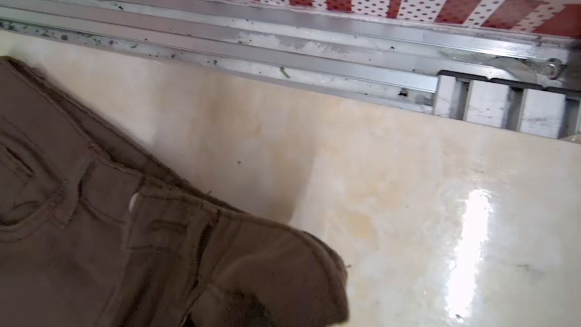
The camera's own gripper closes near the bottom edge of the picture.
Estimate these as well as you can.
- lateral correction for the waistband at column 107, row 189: left
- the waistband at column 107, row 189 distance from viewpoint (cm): 20
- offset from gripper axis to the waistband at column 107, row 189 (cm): left: 12 and down: 3
